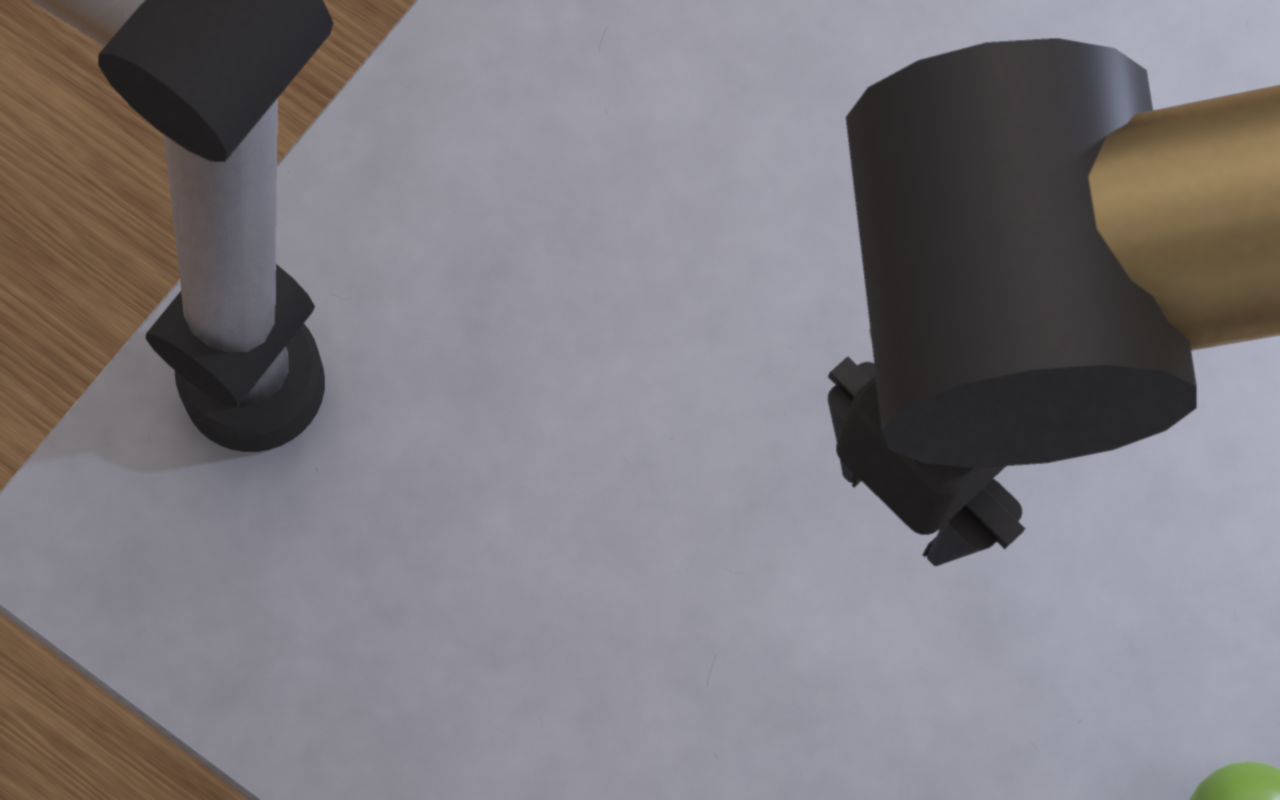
As for the surface at x=320, y=51 and the surface at x=689, y=605, the farther away is the surface at x=320, y=51.
Of the surface at x=190, y=424 and the surface at x=166, y=283, the more distant from the viewpoint is the surface at x=166, y=283.
In this image, the depth of the surface at x=1119, y=753 is roughly 1.36 meters.
The camera depth at the surface at x=1080, y=695 is 1.36 meters.
The distance between the camera and the surface at x=908, y=602 comes out to 1.38 meters.
